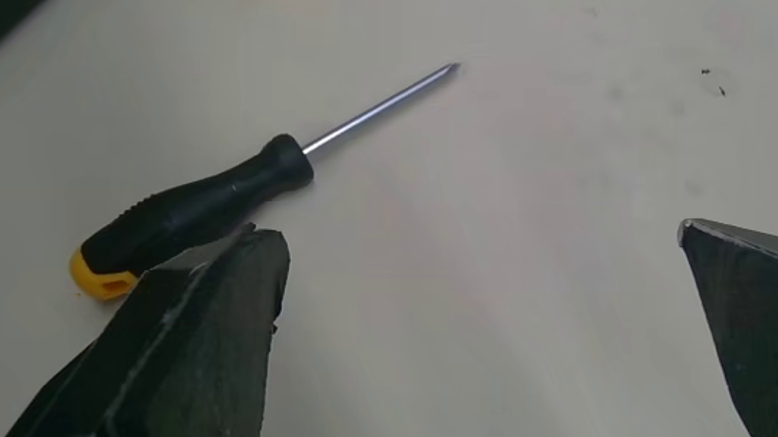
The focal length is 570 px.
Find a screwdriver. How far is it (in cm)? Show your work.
Pixel: (181, 217)
Opposite edges: (75, 281), (446, 64)
Apparent size = √((446 - 75)² + (281 - 64)²) = 430 px
True size ≈ 14.5 cm
Distance = focal length · true size / apparent size = 570 · 14.5 / 430 = 19.2 cm
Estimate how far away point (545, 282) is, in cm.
18.5
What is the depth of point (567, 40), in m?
0.228
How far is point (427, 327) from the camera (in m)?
0.180
